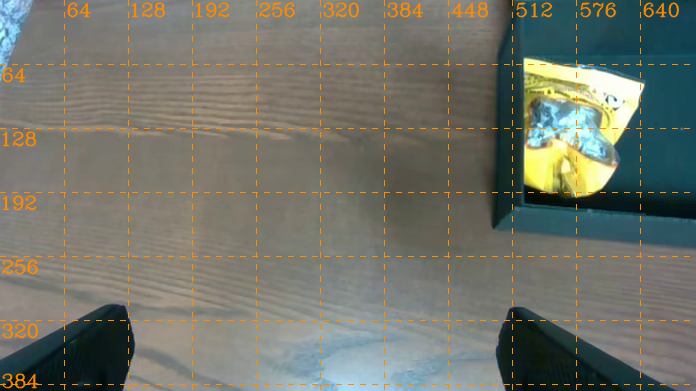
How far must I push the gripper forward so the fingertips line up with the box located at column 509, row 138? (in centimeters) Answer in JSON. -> {"value_cm": 24.8}
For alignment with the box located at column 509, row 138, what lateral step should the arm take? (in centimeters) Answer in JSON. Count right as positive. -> {"right_cm": 16.6}
